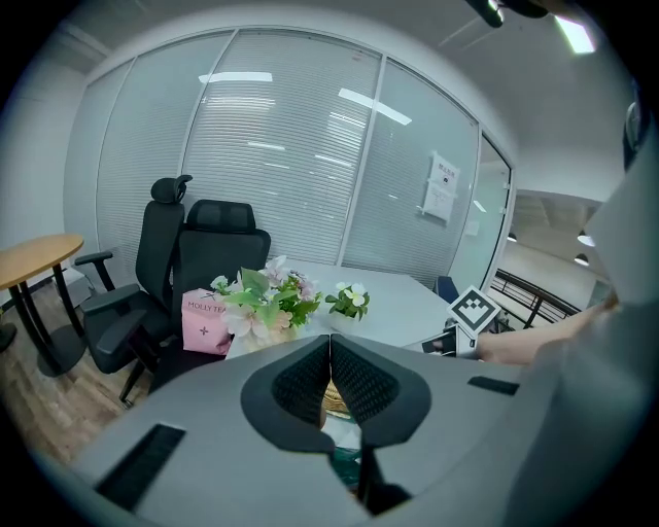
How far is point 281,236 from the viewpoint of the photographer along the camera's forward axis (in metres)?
0.894

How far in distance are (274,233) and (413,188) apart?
988mm

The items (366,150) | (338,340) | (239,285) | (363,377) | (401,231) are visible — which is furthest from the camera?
(401,231)

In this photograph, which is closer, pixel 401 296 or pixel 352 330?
pixel 352 330

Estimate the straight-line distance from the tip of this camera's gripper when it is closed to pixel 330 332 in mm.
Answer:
339

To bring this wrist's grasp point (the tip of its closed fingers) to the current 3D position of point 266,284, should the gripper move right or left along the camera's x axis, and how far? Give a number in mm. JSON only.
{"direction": "left", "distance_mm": 121}

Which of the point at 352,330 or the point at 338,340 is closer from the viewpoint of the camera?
the point at 338,340

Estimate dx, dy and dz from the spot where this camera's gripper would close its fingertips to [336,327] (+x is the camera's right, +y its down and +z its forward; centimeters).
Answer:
(1.5, 14.0, 31.9)

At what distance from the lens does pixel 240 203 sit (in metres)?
0.751

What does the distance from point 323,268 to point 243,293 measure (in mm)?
699

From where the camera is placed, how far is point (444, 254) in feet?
3.885

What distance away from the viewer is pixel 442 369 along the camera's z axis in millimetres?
49

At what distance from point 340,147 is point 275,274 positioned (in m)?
0.892

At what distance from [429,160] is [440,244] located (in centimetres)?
68.1

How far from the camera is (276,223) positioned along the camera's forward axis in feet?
2.843

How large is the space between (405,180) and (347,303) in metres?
0.994

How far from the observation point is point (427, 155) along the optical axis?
0.903m

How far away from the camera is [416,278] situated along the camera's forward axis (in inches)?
46.89

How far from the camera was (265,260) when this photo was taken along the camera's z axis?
80.8 centimetres

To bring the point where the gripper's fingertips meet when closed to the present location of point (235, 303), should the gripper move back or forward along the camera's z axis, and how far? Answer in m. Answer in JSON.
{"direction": "forward", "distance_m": 0.102}

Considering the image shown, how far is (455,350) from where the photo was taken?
0.580ft

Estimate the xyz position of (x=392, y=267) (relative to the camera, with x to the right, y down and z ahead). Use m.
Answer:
(0.485, 0.044, 1.114)

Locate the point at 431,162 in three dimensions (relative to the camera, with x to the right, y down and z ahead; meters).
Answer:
(0.779, -0.747, 0.922)

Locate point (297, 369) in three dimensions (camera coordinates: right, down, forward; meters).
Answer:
(-0.015, 0.053, 0.066)

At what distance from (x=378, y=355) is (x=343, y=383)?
3.7 cm

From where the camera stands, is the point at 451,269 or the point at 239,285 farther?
the point at 451,269

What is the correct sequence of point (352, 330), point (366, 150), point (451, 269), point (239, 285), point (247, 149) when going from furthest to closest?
1. point (451, 269)
2. point (366, 150)
3. point (247, 149)
4. point (352, 330)
5. point (239, 285)
